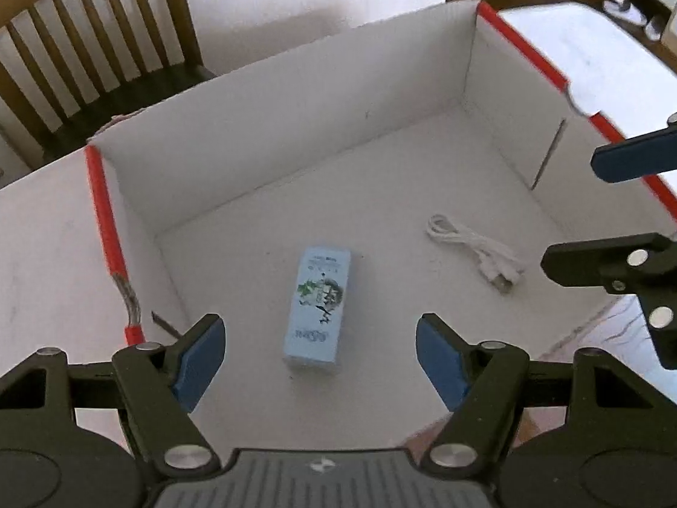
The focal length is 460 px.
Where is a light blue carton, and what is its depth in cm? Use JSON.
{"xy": [319, 305], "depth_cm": 26.2}
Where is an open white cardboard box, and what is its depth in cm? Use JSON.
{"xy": [302, 133], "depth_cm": 32.0}
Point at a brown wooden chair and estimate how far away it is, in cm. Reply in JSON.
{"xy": [97, 17], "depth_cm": 79.5}
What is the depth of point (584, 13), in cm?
46.6
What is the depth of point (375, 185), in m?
0.345
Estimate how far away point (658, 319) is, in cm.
9.7
